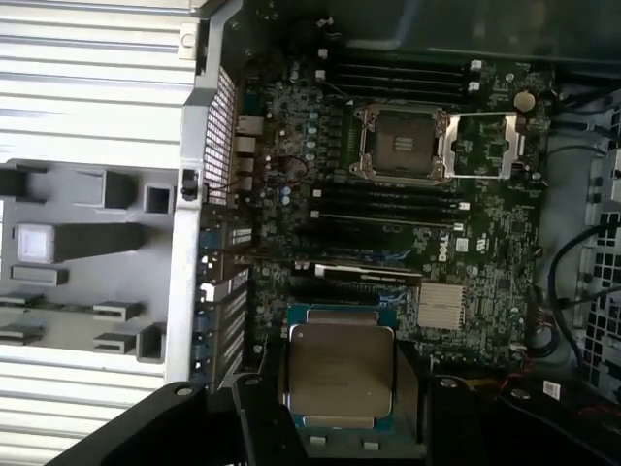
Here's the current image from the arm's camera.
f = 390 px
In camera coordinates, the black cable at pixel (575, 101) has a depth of 386 millimeters.
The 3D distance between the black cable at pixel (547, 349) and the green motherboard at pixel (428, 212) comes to 185 millimeters.
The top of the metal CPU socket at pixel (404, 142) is 22 millimeters above the tabletop.
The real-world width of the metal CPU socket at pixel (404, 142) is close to 59 millimeters.
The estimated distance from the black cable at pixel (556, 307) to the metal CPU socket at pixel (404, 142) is 220 millimeters.
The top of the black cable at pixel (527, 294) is 27 millimeters above the tabletop.
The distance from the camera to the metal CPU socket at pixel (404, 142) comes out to 380 millimeters.
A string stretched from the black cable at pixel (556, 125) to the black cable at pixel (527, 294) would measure 176 millimeters.
